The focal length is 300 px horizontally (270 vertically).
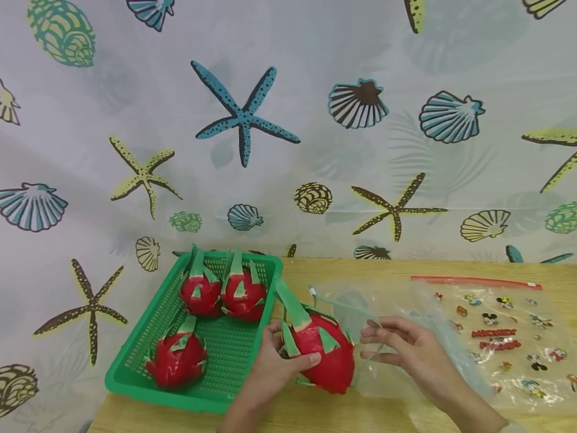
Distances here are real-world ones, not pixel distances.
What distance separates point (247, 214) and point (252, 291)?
0.623 feet

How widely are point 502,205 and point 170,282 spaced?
2.340 ft

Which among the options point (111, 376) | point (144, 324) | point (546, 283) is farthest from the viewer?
point (546, 283)

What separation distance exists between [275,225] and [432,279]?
0.388 meters

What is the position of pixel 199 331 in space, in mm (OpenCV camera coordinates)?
(-201, 288, 676)

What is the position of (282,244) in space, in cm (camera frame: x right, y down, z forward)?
(-1.6, 8.2, 79.2)

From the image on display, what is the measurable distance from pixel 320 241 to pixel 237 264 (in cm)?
22.1

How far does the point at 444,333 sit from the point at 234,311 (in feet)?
1.391

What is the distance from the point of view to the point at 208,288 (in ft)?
2.194

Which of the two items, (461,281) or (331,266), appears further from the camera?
(331,266)

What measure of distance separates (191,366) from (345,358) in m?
0.291

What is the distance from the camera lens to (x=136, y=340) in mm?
584

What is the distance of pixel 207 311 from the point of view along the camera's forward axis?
66.1cm

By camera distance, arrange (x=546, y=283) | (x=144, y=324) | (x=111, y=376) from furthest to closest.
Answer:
(x=546, y=283), (x=144, y=324), (x=111, y=376)

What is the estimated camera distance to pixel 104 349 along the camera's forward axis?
0.577 m

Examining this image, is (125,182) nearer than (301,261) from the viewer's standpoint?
Yes

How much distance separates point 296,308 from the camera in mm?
460

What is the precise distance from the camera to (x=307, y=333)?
1.466 feet

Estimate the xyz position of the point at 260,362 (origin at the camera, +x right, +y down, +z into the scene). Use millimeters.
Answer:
(-41, 237, 441)

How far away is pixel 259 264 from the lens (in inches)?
26.48

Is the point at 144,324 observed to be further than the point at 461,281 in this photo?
No

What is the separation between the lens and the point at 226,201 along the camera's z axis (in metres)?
0.704

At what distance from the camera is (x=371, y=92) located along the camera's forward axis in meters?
0.481
